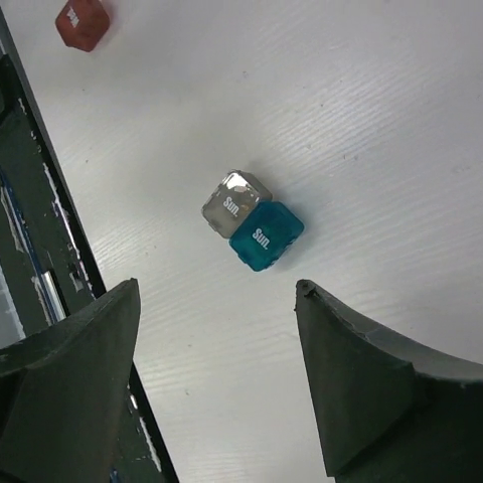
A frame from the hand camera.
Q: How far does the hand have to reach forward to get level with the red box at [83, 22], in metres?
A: That'd be 0.231 m.
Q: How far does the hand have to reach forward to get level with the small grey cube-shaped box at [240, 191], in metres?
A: That'd be 0.096 m.
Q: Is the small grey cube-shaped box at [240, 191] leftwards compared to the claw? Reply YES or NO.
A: NO
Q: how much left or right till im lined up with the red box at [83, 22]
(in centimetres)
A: Approximately 10.2 cm to the left.
